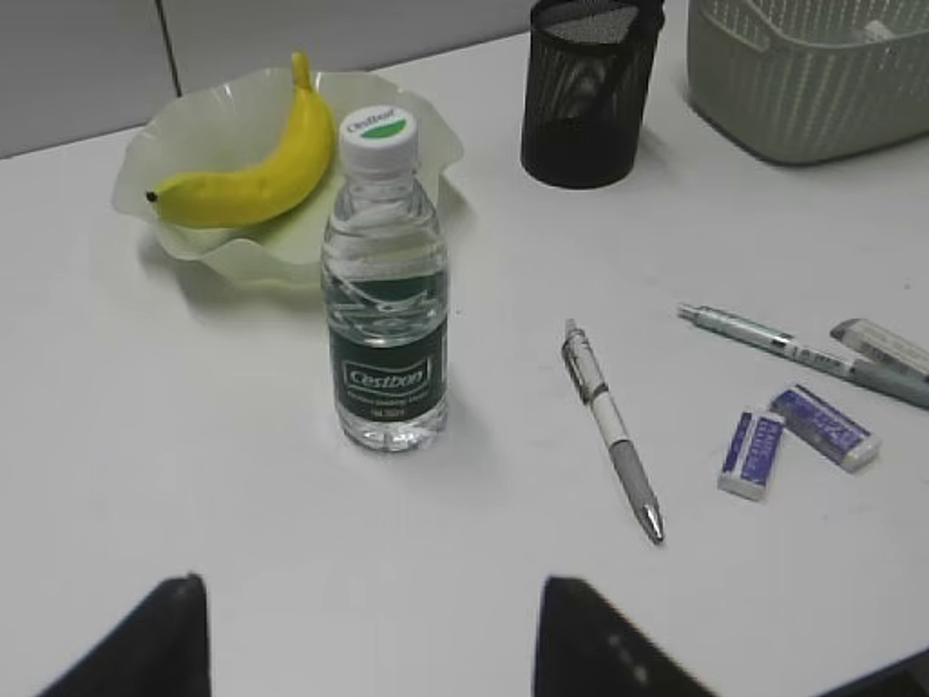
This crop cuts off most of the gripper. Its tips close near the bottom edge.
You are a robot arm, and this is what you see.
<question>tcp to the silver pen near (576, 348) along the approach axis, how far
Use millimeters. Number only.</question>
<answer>372</answer>
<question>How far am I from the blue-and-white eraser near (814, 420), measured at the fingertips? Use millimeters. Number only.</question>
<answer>391</answer>
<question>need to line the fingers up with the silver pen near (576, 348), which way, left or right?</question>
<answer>right</answer>
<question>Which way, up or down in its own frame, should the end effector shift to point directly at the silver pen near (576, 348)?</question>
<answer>down</answer>
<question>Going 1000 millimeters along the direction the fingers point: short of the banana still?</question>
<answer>no</answer>
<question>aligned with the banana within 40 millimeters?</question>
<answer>no</answer>
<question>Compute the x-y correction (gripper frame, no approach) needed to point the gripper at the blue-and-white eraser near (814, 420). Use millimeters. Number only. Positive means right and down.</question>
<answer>222, 92</answer>
